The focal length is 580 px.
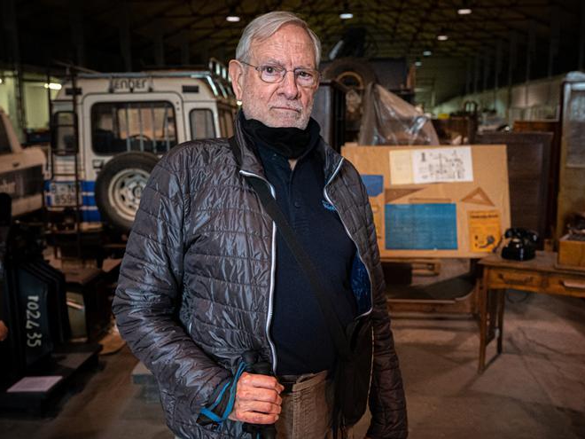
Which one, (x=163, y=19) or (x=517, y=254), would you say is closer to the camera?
(x=517, y=254)

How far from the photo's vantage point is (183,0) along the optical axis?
60.0ft

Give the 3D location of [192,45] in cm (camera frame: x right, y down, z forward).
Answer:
(-428, -746, 2482)

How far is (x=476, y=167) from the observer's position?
4.51 meters

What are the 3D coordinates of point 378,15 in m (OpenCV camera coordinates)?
(3.73, -8.80, 24.81)

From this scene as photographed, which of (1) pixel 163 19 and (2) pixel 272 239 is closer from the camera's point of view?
(2) pixel 272 239

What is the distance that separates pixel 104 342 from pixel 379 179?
251 cm

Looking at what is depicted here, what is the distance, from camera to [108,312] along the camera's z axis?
487 cm

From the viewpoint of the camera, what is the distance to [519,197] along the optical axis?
4.98 metres

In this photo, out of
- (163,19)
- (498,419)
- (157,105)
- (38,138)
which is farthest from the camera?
(163,19)

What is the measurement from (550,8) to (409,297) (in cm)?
1816

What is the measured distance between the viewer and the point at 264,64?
4.81 feet

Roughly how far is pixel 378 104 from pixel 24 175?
483 cm

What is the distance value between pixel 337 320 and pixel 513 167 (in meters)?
4.03

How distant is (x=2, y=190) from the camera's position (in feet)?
22.9

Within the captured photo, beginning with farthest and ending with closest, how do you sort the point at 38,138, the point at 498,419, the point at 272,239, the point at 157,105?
the point at 38,138 > the point at 157,105 > the point at 498,419 > the point at 272,239

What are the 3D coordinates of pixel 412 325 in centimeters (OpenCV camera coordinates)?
(101, 89, 481)

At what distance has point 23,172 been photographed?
7.52 m

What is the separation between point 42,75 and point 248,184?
16.2 metres

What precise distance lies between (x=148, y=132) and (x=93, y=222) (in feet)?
4.05

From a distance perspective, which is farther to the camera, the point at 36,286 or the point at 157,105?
the point at 157,105

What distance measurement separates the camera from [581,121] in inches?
231

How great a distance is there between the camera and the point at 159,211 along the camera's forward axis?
141 centimetres
